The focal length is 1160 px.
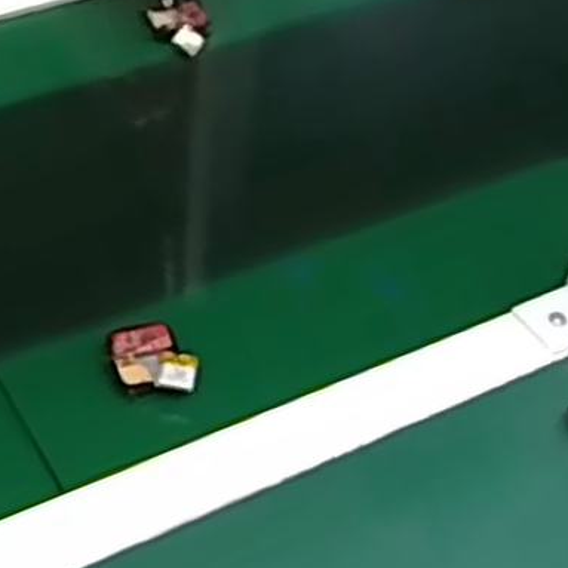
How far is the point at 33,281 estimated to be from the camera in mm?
1313

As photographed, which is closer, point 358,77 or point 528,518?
point 528,518

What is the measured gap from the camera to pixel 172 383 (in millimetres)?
593

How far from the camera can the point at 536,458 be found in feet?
1.932

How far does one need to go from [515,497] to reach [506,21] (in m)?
0.452

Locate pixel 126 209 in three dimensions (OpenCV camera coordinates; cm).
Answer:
(-18.1, -8.4, 132.5)

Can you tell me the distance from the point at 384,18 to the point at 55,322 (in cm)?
58.0

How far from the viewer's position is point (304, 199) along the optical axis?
1.049 m

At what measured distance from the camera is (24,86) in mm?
805

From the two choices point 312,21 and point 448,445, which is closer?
point 448,445

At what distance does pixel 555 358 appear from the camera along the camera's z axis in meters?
0.634

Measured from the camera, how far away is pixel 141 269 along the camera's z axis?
134.9cm

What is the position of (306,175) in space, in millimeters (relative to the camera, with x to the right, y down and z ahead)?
(19, -95, 1036)

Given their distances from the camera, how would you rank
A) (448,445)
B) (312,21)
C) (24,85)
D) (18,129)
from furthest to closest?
(18,129), (312,21), (24,85), (448,445)

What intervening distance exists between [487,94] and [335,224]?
18.0 centimetres

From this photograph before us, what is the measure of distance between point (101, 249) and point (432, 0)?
0.551 m

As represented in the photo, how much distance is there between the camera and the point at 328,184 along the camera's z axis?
40.74 inches

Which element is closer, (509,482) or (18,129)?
(509,482)

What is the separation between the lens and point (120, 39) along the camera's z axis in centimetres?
81.3

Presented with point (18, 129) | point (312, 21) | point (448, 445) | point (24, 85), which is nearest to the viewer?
point (448, 445)

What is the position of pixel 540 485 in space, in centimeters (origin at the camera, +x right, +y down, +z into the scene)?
(12.9, 10.2, 58.7)

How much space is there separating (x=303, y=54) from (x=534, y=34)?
0.602ft

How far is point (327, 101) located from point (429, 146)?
3.69 inches
